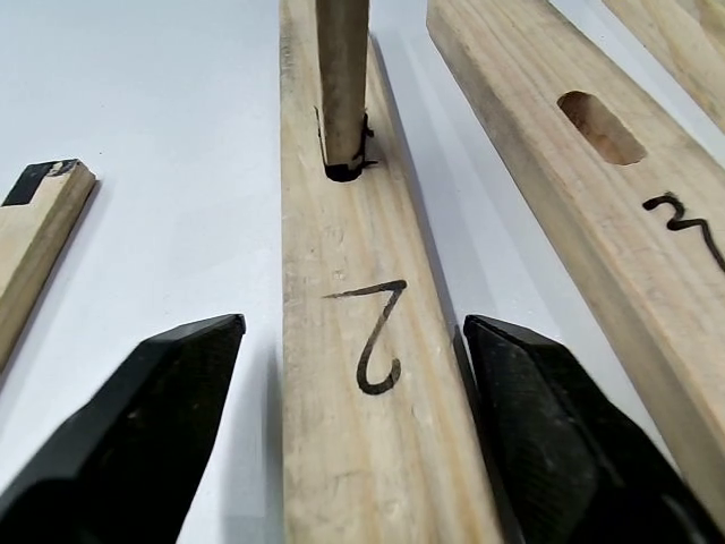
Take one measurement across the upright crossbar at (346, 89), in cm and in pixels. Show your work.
True size ≈ 1.2 cm
Edges: (321, 91), (365, 89)
Apparent size = √((365 − 321)² + (91 − 89)²) = 44 px
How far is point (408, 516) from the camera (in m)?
0.069
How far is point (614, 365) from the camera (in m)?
0.100
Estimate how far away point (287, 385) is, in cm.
8.3
